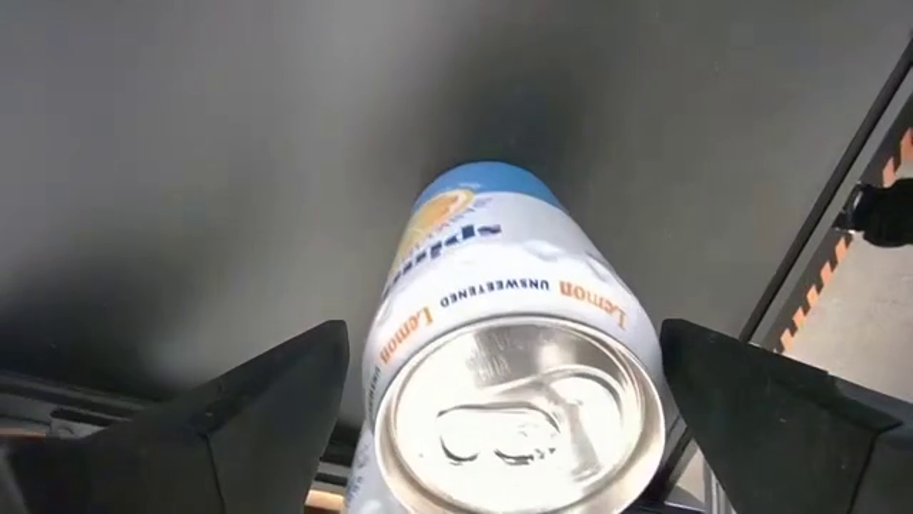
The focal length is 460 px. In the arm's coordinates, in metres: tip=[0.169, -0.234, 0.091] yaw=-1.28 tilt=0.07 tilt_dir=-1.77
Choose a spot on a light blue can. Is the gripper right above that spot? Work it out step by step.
Light blue can: pixel (491, 356)
Spot straight below the gripper: (503, 342)
Offset right in the image ≈ -0.005 m
Offset up in the image ≈ 0.010 m, after correcting for the viewing angle (in raw pixels, the point is below the landing spot)
Image right, in the arm's axes = (cos(yaw), sin(yaw)) = (cos(-1.28), sin(-1.28)) = (0.287, -0.958)
Image up, in the arm's axes = (-sin(yaw), cos(yaw)) = (0.958, 0.287)
Move = offset right * image right + offset up * image up = -0.005 * (0.287, -0.958) + 0.010 * (0.958, 0.287) = (0.008, 0.008) m
Goal = tip + move = (0.169, -0.234) + (0.008, 0.008) = (0.177, -0.226) m
Length of the move = sqrt(0.008^2 + 0.008^2) = 0.011 m
Lined up (within 0.02 m)? 0.011 < 0.02, so yes
